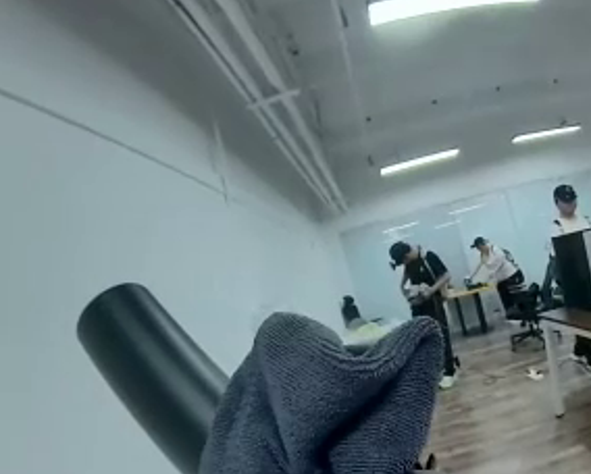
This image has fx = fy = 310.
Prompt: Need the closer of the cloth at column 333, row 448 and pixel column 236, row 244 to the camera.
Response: the cloth at column 333, row 448

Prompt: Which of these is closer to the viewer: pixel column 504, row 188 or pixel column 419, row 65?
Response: pixel column 419, row 65

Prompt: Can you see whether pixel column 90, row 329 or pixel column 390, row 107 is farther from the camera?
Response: pixel column 390, row 107

